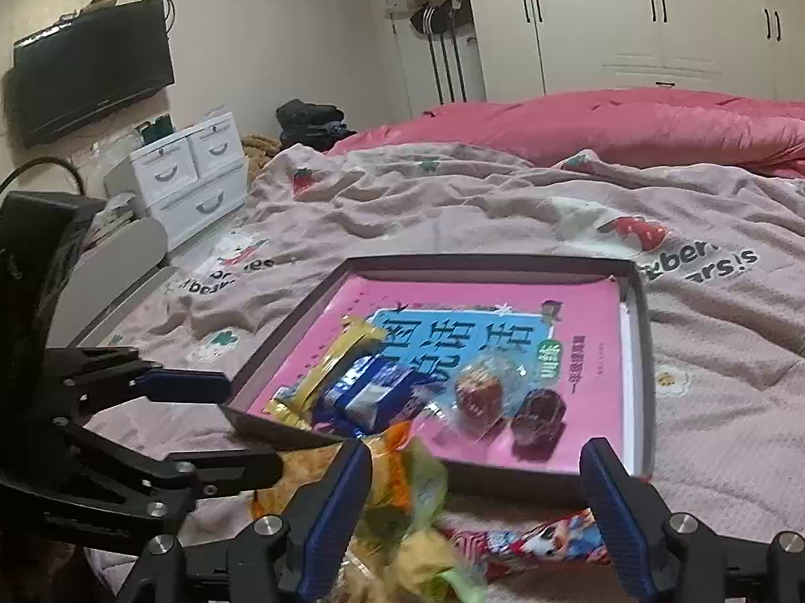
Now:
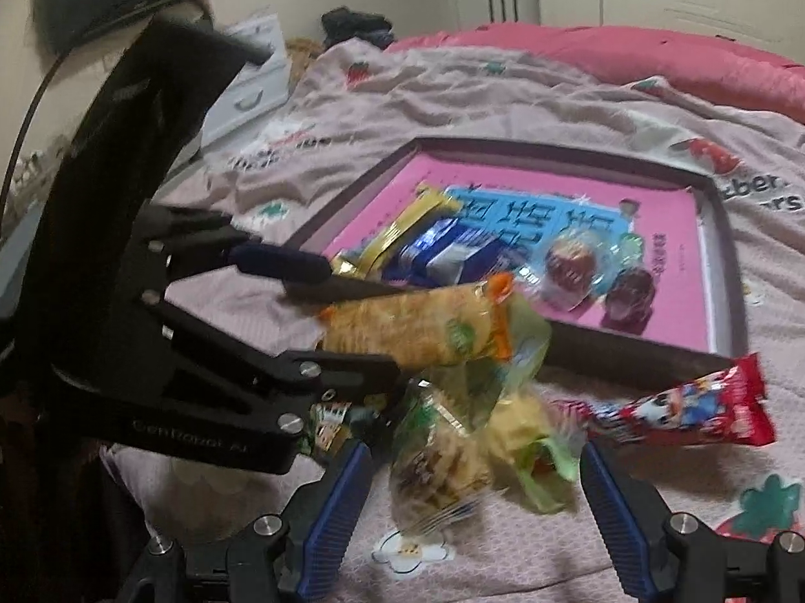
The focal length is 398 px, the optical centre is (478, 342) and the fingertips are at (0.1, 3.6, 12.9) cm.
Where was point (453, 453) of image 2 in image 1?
[360, 592]
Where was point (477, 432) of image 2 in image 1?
[384, 570]
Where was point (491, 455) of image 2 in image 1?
[399, 589]
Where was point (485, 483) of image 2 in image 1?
out of view
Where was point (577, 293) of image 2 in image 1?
[485, 421]
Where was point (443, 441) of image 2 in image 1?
[351, 583]
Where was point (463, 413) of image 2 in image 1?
[375, 552]
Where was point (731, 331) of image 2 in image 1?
[643, 439]
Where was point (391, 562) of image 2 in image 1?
out of view
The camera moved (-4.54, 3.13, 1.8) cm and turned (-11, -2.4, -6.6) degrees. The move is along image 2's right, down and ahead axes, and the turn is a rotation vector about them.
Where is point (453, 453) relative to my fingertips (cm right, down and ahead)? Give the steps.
Match in image 1: (360, 592)
Lens distortion: too large to triangulate
Estimated depth ≈ 14.3 cm
Right of the camera = (x - centre x) × depth / focal length = (453 - 478) × 14.3 / 398 = -0.9 cm
Down from the camera = (y - centre y) × depth / focal length = (453 - 342) × 14.3 / 398 = 4.0 cm
From the fingertips = (right, down, depth) - fingertips = (-0.9, 4.0, 14.3) - (0.1, 3.6, 12.9) = (-1.0, 0.4, 1.4) cm
If I closed now, would that point be between the fingertips? maybe
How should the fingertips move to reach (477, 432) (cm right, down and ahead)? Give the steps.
Match in image 1: (384, 570)
Lens distortion: too large to triangulate
Estimated depth ≈ 15.8 cm
Right of the camera = (x - centre x) × depth / focal length = (477 - 478) × 15.8 / 398 = 0.0 cm
Down from the camera = (y - centre y) × depth / focal length = (432 - 342) × 15.8 / 398 = 3.6 cm
From the fingertips = (right, down, depth) - fingertips = (0.0, 3.6, 15.8) - (0.1, 3.6, 12.9) = (-0.1, 0.0, 2.9) cm
If I closed now, would that point be between the fingertips? no
